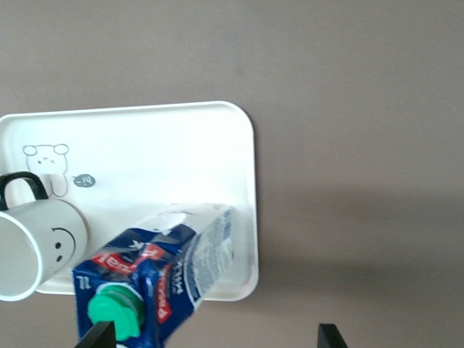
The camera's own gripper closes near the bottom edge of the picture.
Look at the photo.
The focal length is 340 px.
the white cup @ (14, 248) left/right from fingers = Left 26 cm.
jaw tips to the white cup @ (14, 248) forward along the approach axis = 24 cm.
